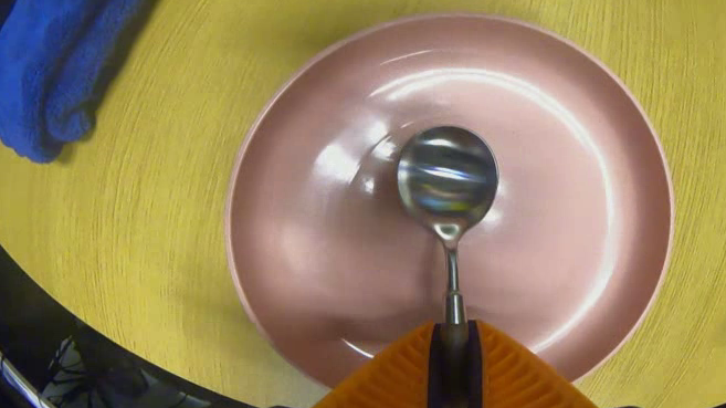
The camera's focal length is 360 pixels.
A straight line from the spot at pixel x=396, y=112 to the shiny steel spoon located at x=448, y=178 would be 2.0in long.
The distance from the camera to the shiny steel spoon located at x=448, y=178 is 5.3in.
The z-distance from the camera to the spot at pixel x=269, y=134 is 5.9in.
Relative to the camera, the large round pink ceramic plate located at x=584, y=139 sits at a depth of 6.1in.
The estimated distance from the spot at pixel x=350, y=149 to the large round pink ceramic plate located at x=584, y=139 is 4.6in.
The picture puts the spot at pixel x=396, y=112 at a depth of 6.5in.
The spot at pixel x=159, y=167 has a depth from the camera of 7.3in.
